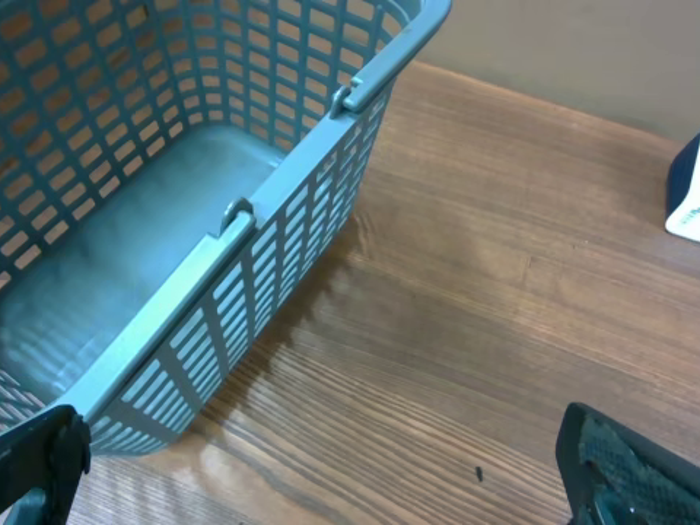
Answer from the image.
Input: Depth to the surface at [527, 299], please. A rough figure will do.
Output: Around 0.54 meters.
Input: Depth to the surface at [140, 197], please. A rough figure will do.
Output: Around 0.52 meters.
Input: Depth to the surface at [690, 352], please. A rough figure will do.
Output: Around 0.52 meters.
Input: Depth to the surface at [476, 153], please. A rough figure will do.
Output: Around 0.65 meters.
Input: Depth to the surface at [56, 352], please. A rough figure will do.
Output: Around 0.43 meters.
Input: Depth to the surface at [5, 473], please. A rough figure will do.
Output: Around 0.07 meters.
